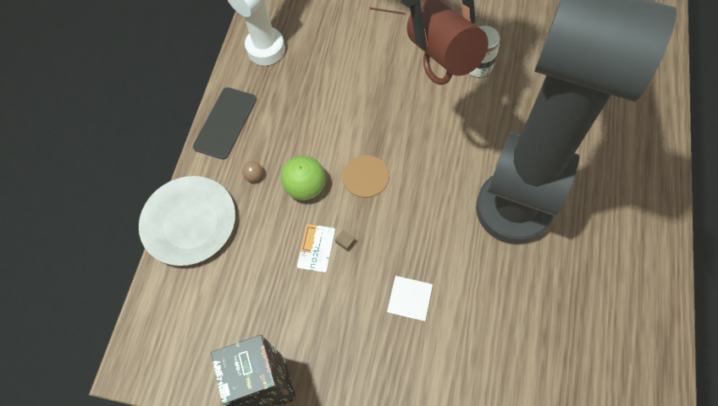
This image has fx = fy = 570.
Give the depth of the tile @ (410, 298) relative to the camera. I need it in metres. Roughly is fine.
1.00 m
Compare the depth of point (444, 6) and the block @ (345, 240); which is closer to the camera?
point (444, 6)
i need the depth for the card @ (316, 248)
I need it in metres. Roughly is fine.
1.05 m
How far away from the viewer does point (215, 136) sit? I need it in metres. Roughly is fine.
1.15 m
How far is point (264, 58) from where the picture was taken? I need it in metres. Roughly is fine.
1.20 m
